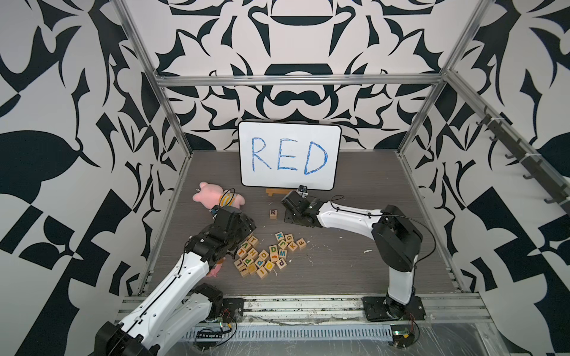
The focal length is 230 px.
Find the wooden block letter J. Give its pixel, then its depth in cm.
(282, 244), 87.6 cm
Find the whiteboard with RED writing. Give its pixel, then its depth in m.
(273, 155), 0.955 m
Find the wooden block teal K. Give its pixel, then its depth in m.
(279, 235), 0.899 m
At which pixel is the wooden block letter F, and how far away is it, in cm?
(301, 243), 87.8 cm
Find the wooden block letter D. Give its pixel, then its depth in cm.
(273, 249), 86.2 cm
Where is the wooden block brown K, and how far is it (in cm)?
(292, 246), 87.2 cm
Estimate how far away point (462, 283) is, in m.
0.862
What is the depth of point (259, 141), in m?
0.926
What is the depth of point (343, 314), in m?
0.752
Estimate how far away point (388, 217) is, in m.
0.545
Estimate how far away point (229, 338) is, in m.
0.700
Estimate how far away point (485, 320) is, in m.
0.745
